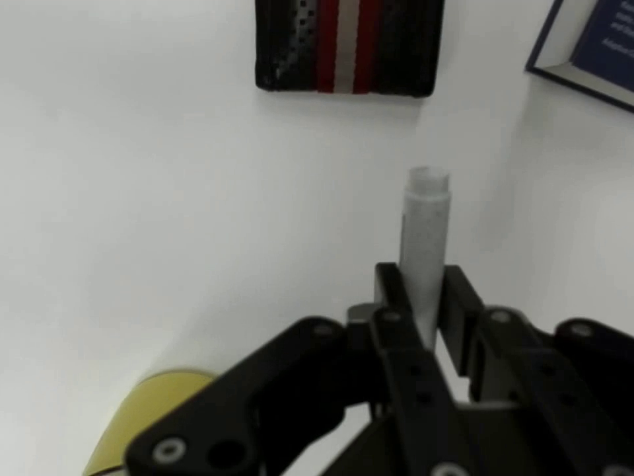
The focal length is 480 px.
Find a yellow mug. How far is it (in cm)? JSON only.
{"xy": [147, 403], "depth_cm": 27.4}
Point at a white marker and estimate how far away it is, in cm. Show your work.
Position in the image: (425, 227)
Opposite edges: (400, 256), (444, 260)
Size in pixels = sqrt((444 - 400)^2 + (260 - 256)^2) = 44 px
True size ≈ 1.5 cm
Depth = focal length * true size / size in pixels = 480 * 1.5 / 44 = 16.4 cm
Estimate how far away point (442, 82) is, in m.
0.262
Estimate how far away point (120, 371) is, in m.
0.303
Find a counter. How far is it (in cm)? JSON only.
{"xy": [74, 165], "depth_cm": 25.8}
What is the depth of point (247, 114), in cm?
25.8
